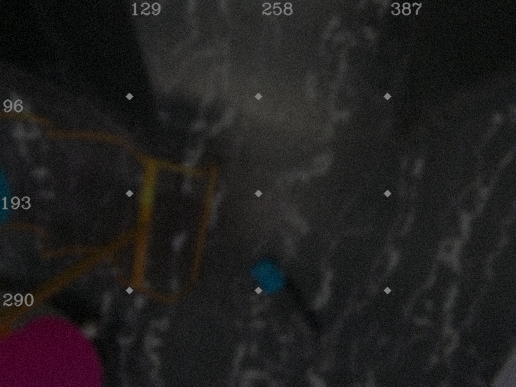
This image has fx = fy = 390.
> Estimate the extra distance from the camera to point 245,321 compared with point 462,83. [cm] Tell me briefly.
37.8 cm farther.
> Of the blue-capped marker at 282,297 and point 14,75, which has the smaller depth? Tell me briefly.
point 14,75
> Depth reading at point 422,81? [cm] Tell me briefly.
Looks like 11.6 cm.
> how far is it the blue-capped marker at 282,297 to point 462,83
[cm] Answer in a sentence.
I'd say 36.6 cm.
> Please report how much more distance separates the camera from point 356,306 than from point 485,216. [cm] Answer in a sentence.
Point 356,306 is 6.3 cm farther back.
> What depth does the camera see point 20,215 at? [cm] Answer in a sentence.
It's about 51.0 cm away.
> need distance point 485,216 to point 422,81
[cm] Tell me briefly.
Estimated: 30.4 cm.
